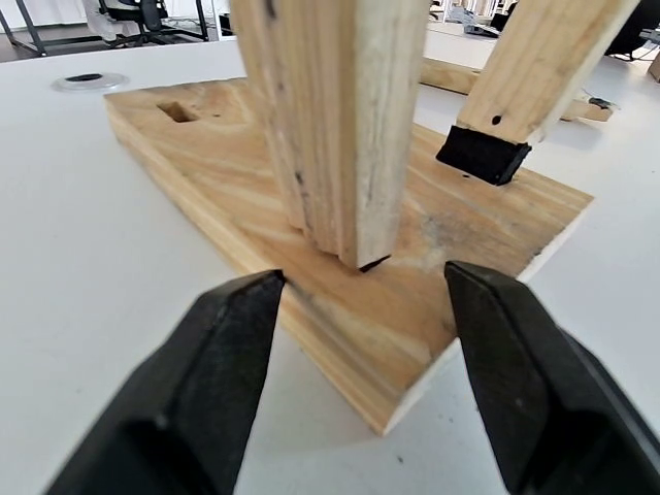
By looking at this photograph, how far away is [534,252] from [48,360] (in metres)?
0.186

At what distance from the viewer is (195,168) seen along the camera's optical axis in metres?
0.150

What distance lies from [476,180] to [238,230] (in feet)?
0.442

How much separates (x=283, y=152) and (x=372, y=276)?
0.050 meters

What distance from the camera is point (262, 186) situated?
0.144m

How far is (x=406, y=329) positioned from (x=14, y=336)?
0.141 metres

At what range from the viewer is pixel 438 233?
129mm

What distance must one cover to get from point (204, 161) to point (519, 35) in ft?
0.545

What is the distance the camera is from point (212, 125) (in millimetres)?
192

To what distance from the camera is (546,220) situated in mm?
149

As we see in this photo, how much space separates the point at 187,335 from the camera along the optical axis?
0.060m

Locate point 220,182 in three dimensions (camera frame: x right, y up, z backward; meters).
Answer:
(-0.059, 0.037, -0.144)

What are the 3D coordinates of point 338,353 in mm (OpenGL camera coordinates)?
(-3, -29, -99)

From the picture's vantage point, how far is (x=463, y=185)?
6.68 inches

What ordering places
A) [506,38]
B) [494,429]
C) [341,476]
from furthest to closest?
[506,38] → [341,476] → [494,429]

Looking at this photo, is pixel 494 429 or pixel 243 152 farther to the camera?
pixel 243 152

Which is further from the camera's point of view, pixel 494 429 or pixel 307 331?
pixel 307 331

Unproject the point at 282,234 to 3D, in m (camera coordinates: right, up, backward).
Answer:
(-0.025, 0.011, -0.119)

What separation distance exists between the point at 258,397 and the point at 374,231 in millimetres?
58

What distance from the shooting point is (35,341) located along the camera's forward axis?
113mm

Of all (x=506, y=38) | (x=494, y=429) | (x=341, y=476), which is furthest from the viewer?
(x=506, y=38)

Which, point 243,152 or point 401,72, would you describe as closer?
point 401,72

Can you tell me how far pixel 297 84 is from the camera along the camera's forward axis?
0.256 ft
